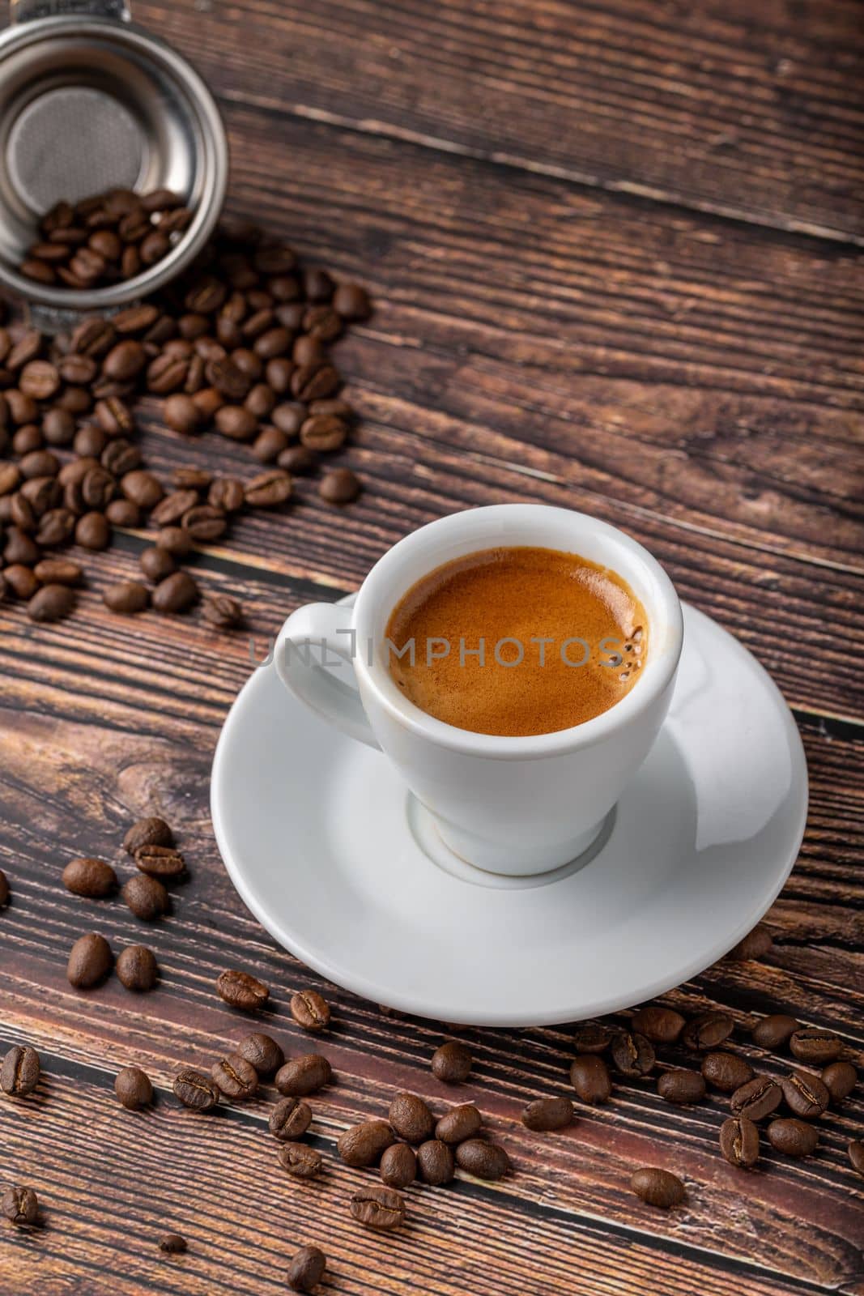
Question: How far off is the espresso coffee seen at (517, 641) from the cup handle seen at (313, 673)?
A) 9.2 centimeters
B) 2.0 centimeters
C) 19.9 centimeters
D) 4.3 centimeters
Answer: D) 4.3 centimeters

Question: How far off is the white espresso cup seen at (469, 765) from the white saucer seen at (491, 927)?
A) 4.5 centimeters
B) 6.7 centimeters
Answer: A) 4.5 centimeters

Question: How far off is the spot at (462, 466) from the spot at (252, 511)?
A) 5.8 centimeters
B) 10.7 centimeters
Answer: A) 5.8 centimeters

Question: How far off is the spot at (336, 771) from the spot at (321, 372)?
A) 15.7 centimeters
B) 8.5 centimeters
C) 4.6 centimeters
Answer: A) 15.7 centimeters

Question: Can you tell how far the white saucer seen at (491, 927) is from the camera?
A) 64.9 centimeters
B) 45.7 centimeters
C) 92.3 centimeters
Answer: B) 45.7 centimeters

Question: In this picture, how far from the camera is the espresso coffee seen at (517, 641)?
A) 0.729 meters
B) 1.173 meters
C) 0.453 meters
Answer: C) 0.453 meters

